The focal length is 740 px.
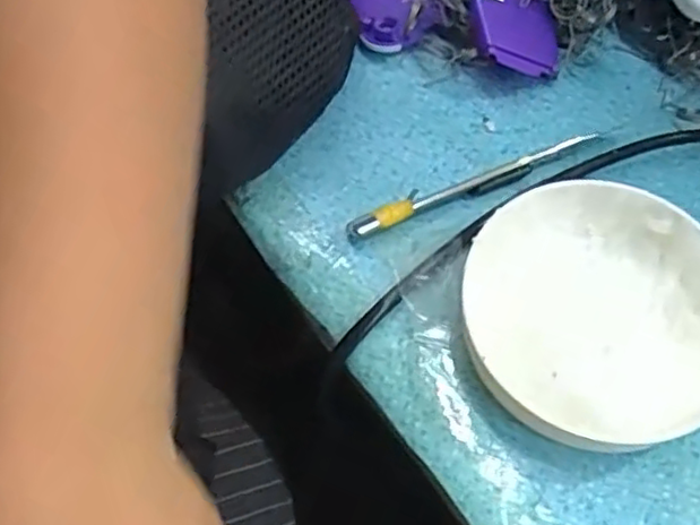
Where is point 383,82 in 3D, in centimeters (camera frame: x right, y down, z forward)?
(1.7, -9.1, 37.2)

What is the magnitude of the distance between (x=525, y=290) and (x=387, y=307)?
5.5cm

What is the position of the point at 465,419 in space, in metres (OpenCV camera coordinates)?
(0.044, 0.059, 0.278)

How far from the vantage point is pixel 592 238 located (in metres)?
0.305

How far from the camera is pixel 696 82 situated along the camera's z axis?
14.11 inches

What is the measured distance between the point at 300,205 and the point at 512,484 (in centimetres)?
14.8

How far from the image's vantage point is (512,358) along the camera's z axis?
0.264 metres

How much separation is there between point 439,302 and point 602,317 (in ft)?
0.209

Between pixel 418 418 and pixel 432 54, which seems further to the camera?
pixel 432 54

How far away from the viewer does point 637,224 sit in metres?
0.299

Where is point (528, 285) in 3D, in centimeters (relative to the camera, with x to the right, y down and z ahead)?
(7.0, 0.9, 28.5)

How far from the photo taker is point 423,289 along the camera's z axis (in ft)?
0.988

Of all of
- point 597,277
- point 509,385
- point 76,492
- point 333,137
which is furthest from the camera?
point 333,137

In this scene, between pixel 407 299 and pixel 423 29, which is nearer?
pixel 407 299

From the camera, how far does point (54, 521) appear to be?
0.607 feet

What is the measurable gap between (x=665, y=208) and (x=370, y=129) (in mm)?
139

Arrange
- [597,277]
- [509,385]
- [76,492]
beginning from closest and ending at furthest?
[76,492] → [509,385] → [597,277]

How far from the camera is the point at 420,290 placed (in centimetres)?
30.0

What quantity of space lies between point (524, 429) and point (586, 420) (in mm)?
30

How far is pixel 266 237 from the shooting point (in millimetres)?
324

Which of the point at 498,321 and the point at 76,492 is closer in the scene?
the point at 76,492

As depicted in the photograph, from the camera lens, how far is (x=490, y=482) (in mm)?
266

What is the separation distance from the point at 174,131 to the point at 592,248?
0.173 metres
